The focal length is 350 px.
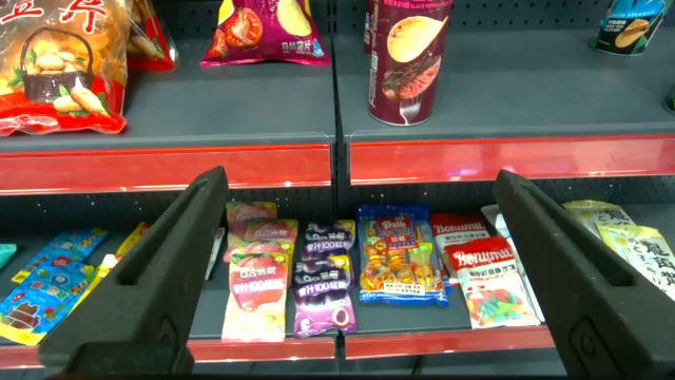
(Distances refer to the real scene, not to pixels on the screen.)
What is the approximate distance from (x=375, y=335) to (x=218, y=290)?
1.030ft

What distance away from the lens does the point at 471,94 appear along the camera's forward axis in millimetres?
387

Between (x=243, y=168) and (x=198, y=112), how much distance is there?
9.5 cm

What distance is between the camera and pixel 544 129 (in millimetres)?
324

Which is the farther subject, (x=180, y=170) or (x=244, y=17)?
(x=244, y=17)

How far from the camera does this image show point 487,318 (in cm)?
61.7

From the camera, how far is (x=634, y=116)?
0.339 meters

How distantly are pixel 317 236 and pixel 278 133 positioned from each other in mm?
409

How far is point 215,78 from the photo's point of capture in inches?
17.20

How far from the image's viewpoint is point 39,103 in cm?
33.9

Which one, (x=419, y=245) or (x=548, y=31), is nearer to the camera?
(x=548, y=31)

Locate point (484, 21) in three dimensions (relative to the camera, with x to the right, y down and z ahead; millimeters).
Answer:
(231, -274, 543)

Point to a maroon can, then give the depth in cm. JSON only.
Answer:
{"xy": [408, 58], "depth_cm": 29.7}

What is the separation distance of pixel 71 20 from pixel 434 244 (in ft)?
2.106

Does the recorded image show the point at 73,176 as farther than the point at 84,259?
No

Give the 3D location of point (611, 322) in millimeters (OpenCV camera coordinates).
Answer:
(59, 27, 75)

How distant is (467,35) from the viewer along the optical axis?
54.1 cm

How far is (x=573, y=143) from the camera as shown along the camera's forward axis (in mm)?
321
